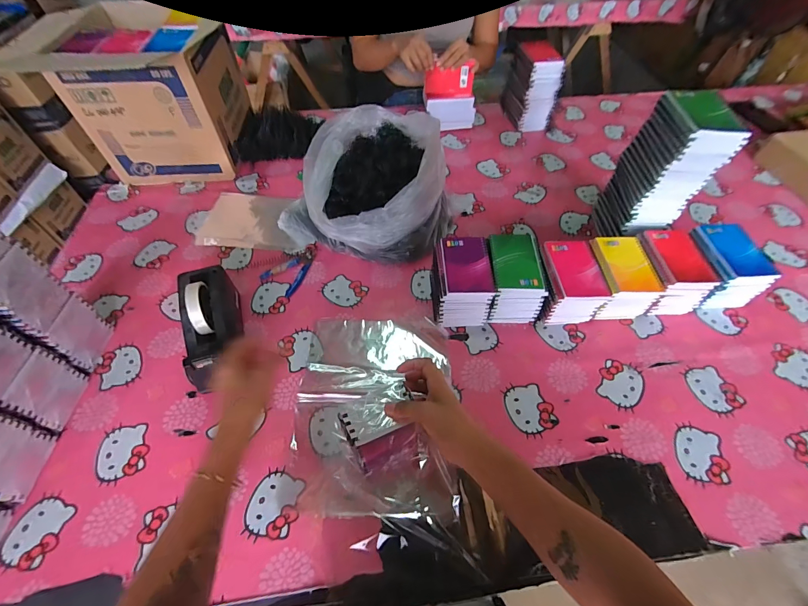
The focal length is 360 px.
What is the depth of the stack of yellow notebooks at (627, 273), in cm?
67.3
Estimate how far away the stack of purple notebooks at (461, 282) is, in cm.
66.2
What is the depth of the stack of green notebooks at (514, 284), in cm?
67.6
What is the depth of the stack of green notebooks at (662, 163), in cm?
70.8
